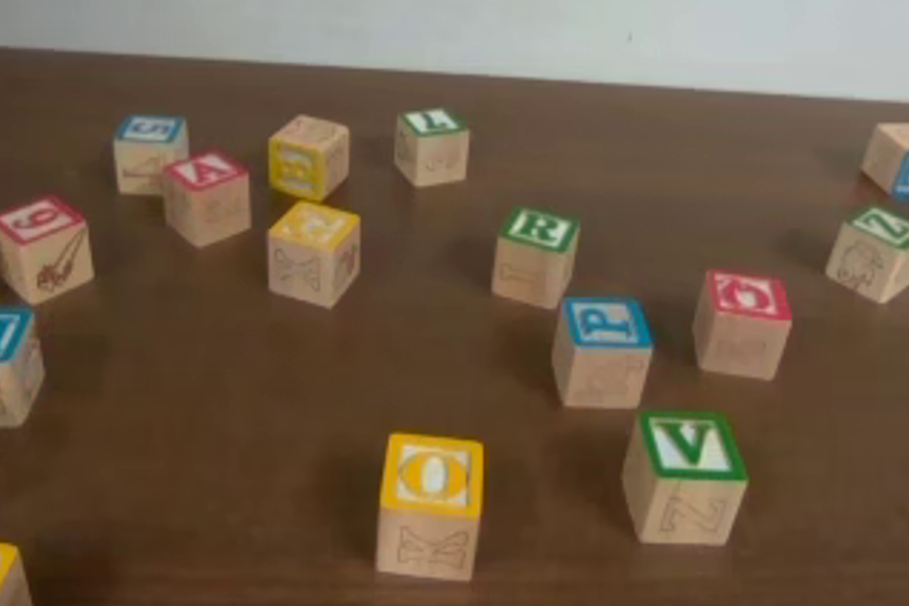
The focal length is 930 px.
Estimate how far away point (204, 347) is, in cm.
37.9
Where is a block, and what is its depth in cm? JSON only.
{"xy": [430, 518], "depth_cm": 27.9}
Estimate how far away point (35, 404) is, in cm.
34.5
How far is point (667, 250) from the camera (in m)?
0.463
